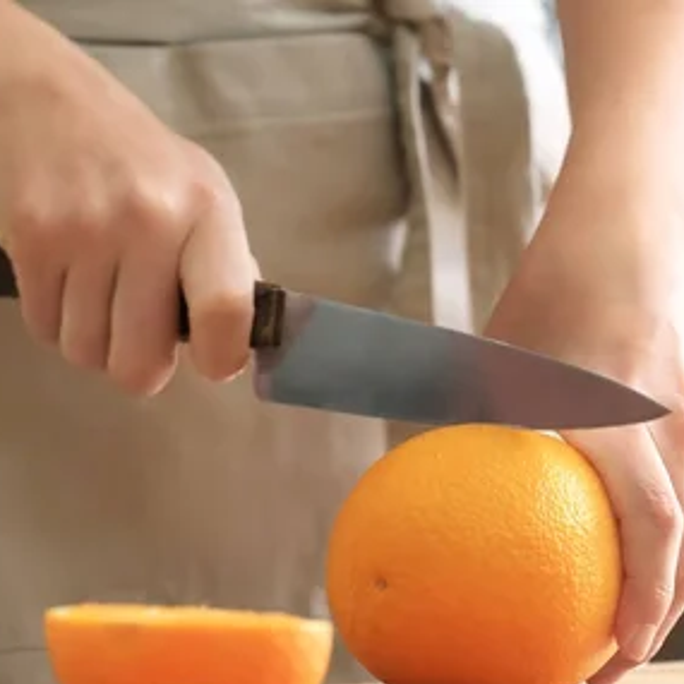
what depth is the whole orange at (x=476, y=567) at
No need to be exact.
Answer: ~0.99 m
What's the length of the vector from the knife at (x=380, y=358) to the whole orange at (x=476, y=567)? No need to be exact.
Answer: ~0.07 m
